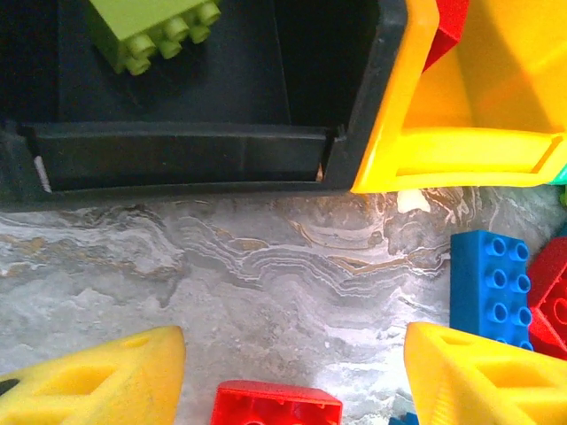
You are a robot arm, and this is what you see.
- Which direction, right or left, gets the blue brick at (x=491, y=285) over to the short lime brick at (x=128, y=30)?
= left
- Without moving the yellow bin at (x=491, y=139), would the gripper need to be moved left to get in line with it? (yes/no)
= No.
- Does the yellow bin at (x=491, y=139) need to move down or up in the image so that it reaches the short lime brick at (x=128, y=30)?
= up
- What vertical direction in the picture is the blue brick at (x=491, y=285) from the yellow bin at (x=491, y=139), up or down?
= down
